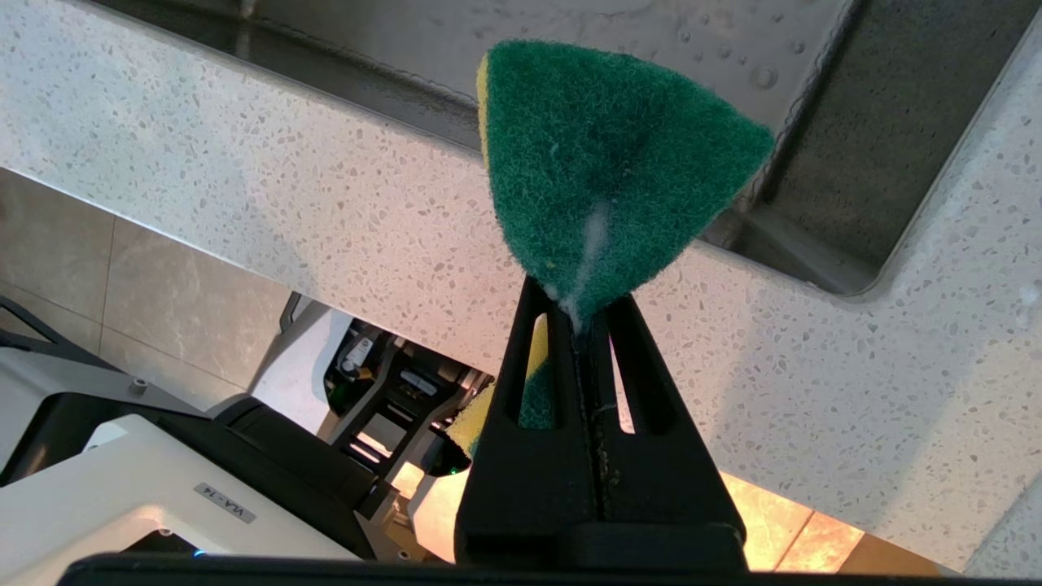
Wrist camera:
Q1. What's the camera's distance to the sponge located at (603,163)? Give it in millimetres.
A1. Looks like 99 millimetres.

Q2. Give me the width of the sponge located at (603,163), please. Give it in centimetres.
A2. roughly 5.0 centimetres

